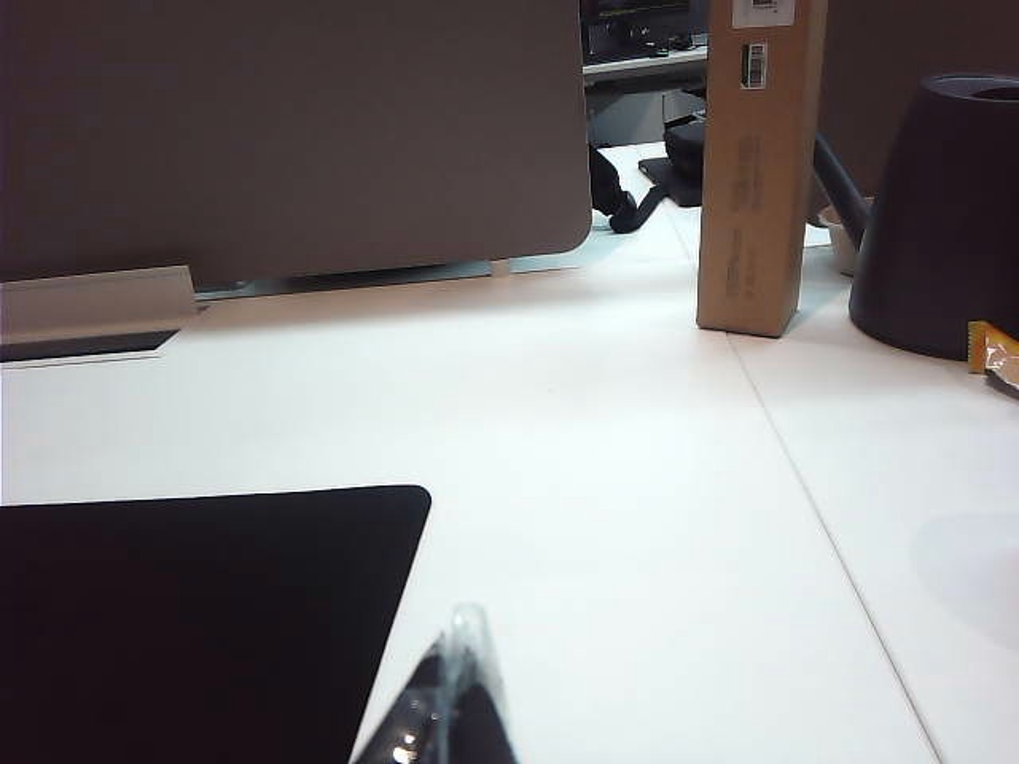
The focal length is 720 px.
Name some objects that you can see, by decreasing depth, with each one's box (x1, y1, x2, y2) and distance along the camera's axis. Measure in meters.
dark desk divider panel: [0, 0, 589, 286], 0.717 m
white paper cup: [818, 205, 858, 277], 0.672 m
dark desk divider panel: [818, 0, 1019, 193], 0.651 m
black kettle: [814, 75, 1019, 360], 0.490 m
brown cardboard box: [697, 0, 828, 337], 0.485 m
black mouse pad: [0, 487, 430, 764], 0.335 m

